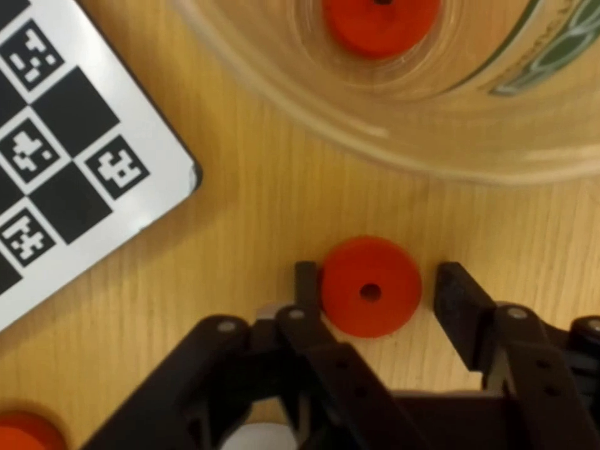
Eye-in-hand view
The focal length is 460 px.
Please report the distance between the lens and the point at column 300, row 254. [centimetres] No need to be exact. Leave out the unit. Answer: 17
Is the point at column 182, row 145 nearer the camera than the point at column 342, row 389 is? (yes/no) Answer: No
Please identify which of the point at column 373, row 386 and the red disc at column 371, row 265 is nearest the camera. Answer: point at column 373, row 386
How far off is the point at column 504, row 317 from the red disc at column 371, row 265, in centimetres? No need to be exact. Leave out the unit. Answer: 5
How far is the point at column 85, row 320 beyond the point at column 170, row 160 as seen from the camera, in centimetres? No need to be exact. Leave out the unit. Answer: 3
